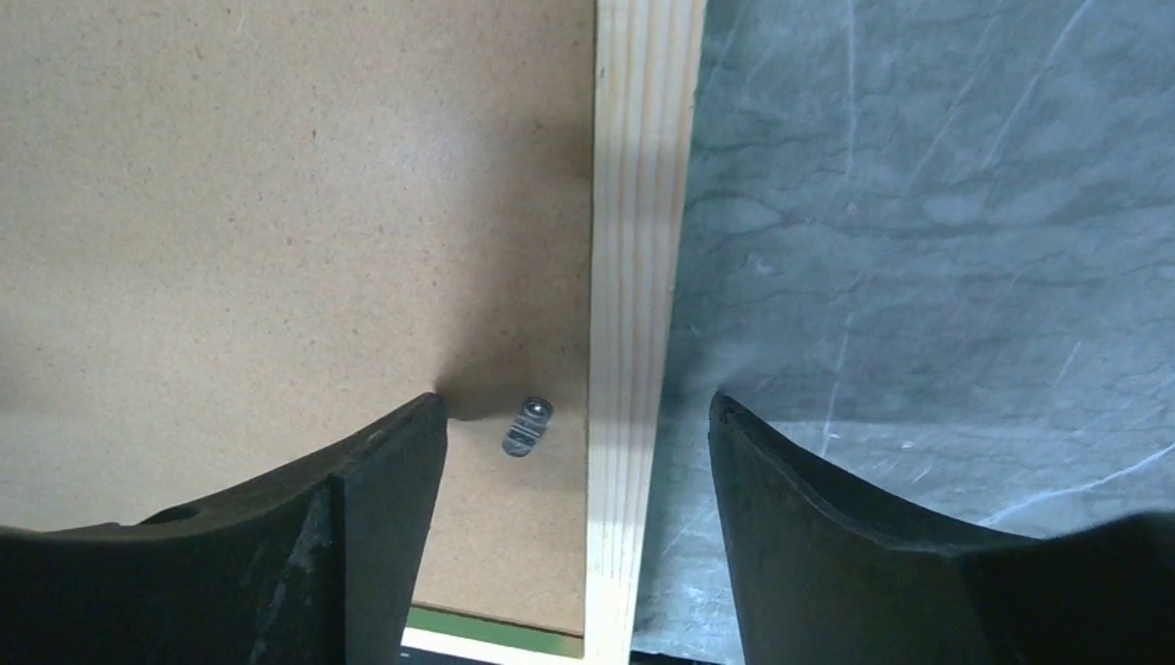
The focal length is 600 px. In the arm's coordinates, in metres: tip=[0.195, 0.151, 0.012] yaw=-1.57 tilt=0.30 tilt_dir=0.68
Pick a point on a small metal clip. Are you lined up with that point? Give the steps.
Small metal clip: at (528, 428)
Where the gripper would land: (577, 398)
Error right in the image ≈ -0.013 m
Error up in the image ≈ -0.012 m
Image right, in the arm's axes = (cos(yaw), sin(yaw)) = (cos(-1.57), sin(-1.57)) = (0.001, -1.000)
Image up, in the arm's axes = (-sin(yaw), cos(yaw)) = (1.000, 0.001)
Move = error right × image right + error up × image up = -0.013 × (0.001, -1.000) + (-0.012) × (1.000, 0.001) = (-0.012, 0.013) m
Target = tip + move = (0.195, 0.151) + (-0.012, 0.013) = (0.183, 0.164) m
Distance to move = √((-0.012)² + 0.013²) = 0.018 m
Lined up (within 0.02 m)? 0.018 < 0.02, so yes
